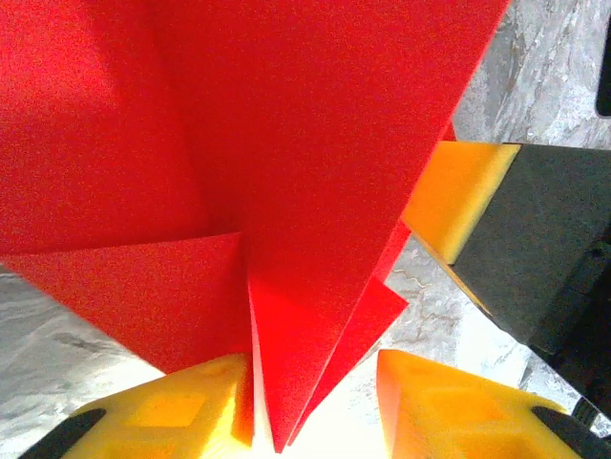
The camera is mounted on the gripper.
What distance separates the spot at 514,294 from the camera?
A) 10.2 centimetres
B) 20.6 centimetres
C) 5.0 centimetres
A) 10.2 centimetres
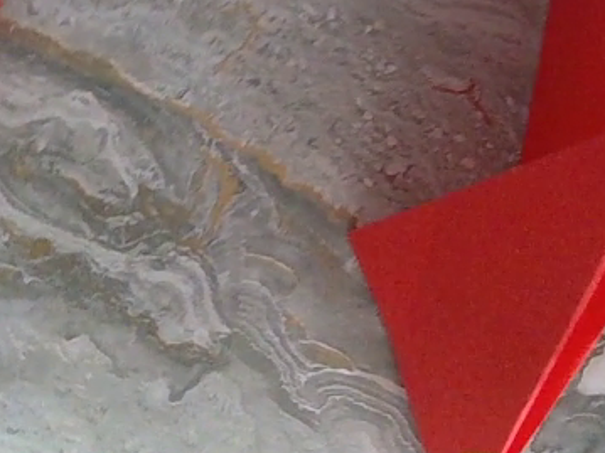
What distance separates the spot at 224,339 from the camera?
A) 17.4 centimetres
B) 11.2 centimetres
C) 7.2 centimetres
A) 17.4 centimetres
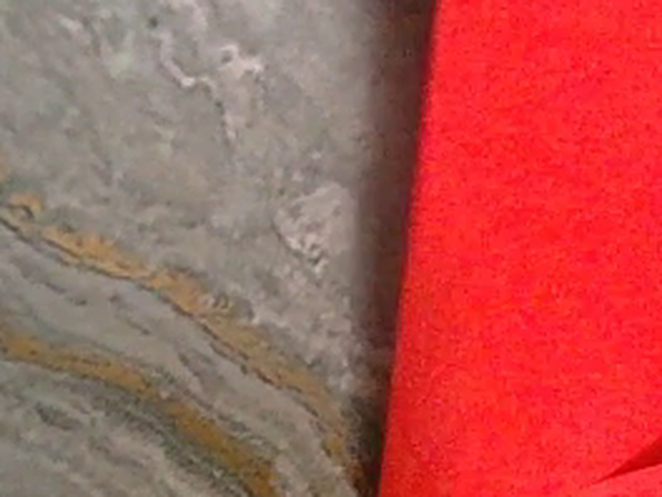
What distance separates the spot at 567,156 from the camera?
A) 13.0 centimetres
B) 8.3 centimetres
B) 8.3 centimetres
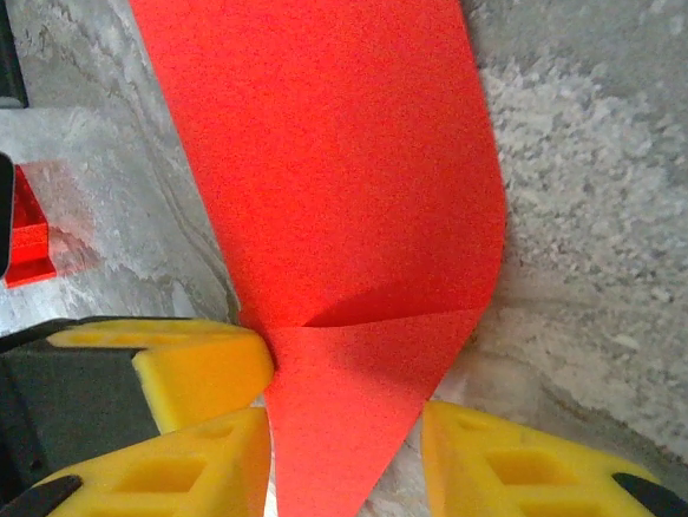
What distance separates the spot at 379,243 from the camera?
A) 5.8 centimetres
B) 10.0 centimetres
B) 10.0 centimetres
